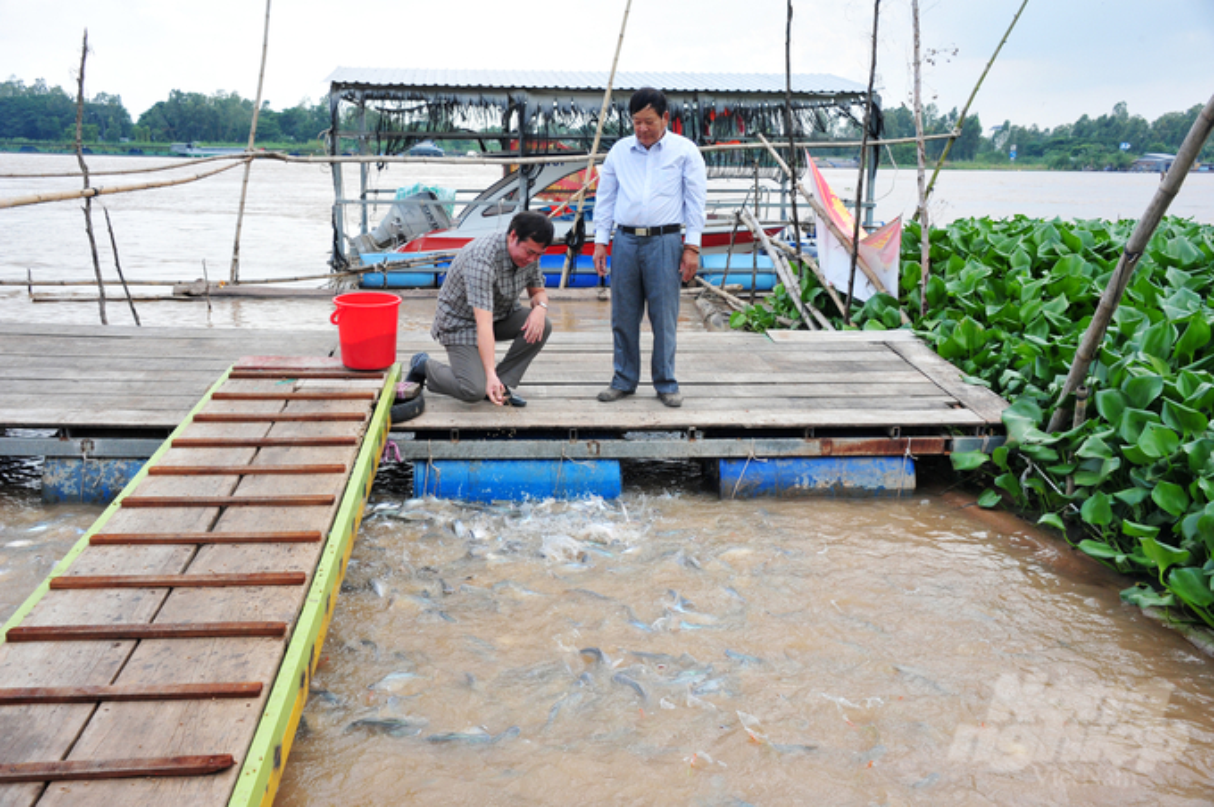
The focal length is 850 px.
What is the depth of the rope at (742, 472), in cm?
492.6
